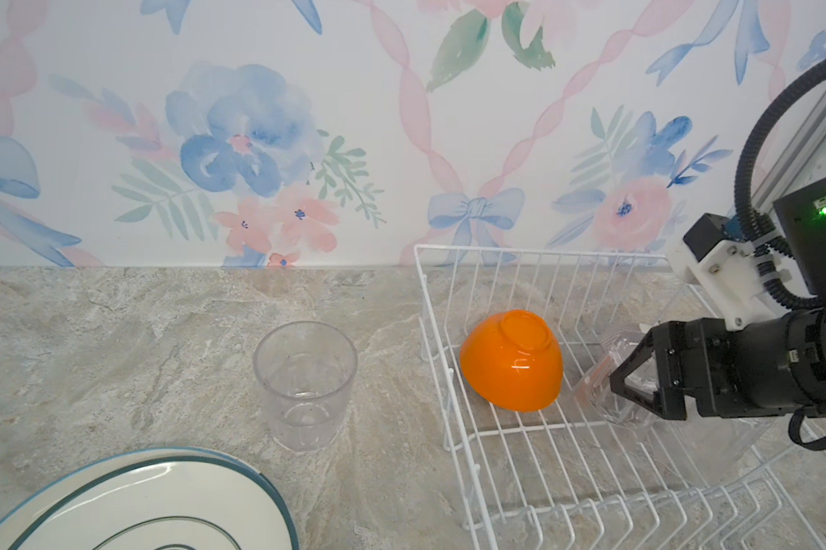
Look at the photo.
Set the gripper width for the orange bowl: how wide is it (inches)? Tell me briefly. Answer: About 4.2 inches.
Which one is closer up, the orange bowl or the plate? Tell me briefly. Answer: The closer one is the plate.
